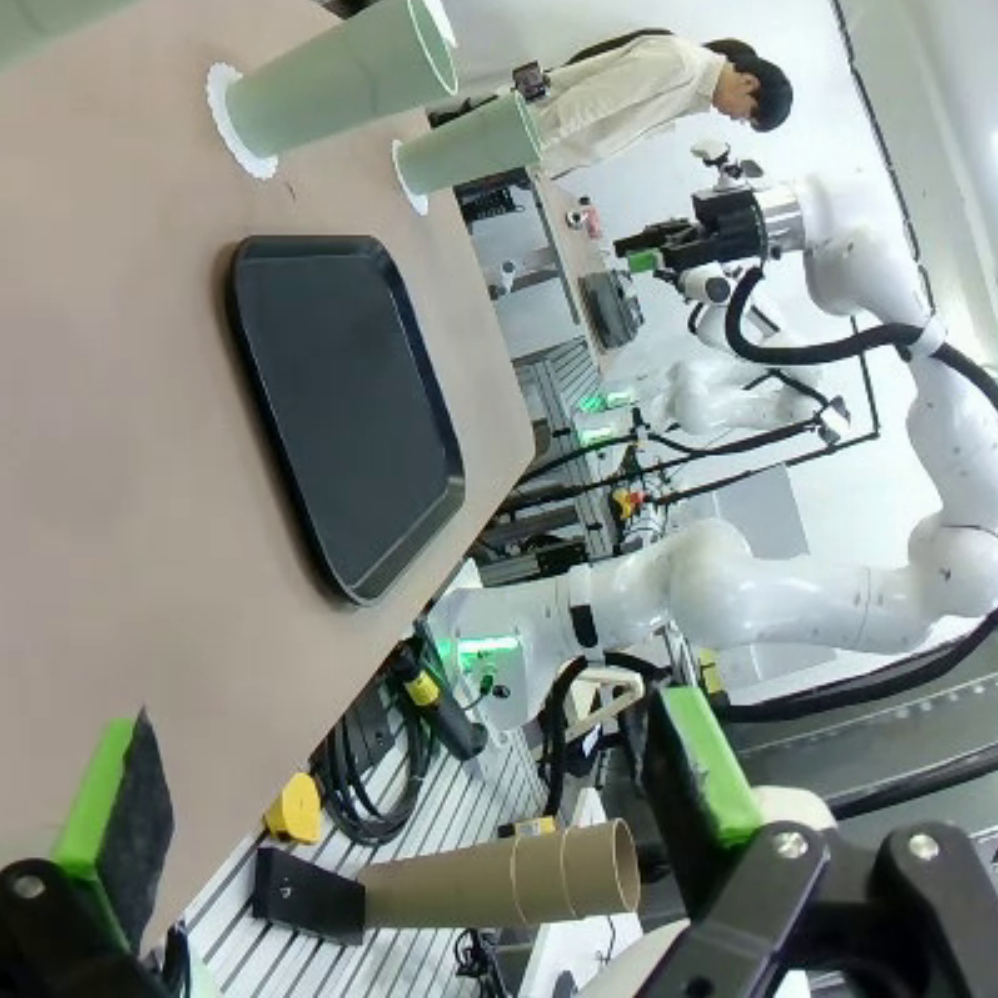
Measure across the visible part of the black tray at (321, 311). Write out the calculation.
Physical span ≈ 27.4 cm
Edge pixels: (294, 239), (407, 563)
Span in the image = √((407 − 294)² + (563 − 239)²) = 343 px
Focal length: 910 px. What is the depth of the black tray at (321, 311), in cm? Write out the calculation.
Distance from the camera = focal length × physical span ÷ span in the image = 910 × 27.4 ÷ 343 = 72.7 cm
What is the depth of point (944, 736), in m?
3.806
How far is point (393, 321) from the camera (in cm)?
90.9
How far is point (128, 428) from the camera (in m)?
0.436
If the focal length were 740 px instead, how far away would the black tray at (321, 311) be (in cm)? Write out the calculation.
Distance from the camera = focal length × physical span ÷ span in the image = 740 × 27.4 ÷ 343 = 59.1 cm
